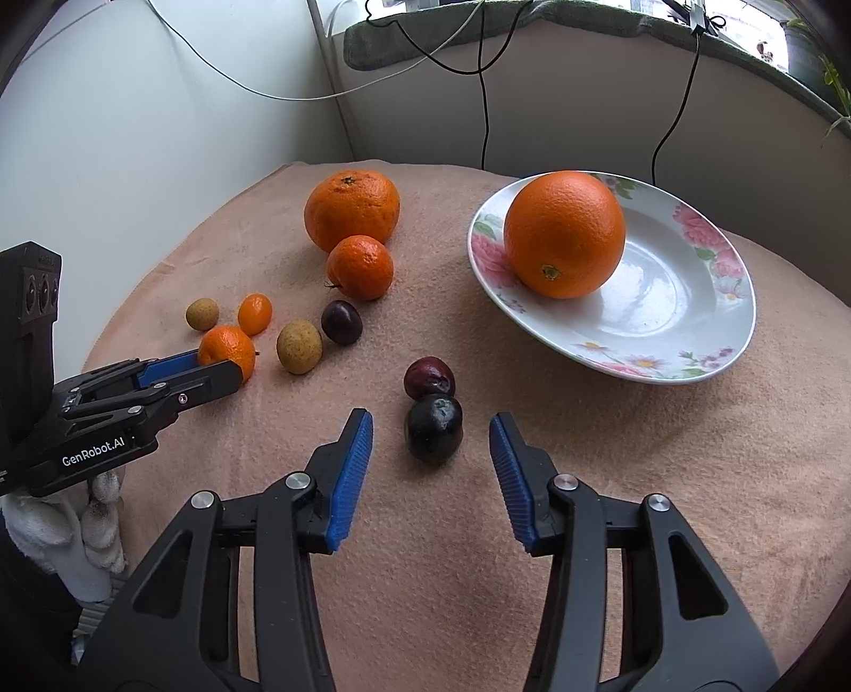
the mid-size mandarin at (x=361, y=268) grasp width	4 cm
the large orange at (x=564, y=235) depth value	13 cm
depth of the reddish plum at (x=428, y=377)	14 cm
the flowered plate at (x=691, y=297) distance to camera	15 cm
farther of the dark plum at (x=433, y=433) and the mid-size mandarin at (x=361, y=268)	the mid-size mandarin
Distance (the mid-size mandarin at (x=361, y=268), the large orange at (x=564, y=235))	11 cm
